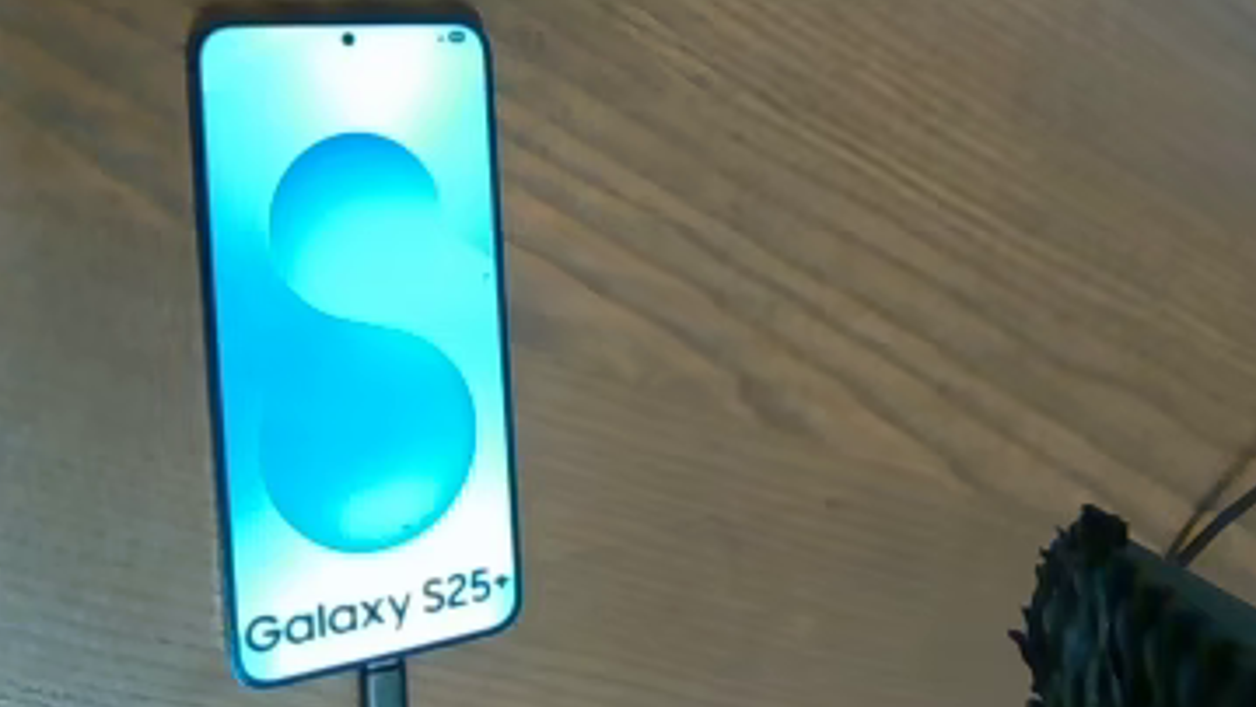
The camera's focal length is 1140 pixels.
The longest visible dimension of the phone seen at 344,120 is 156 millimetres.
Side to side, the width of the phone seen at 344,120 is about 74 millimetres.
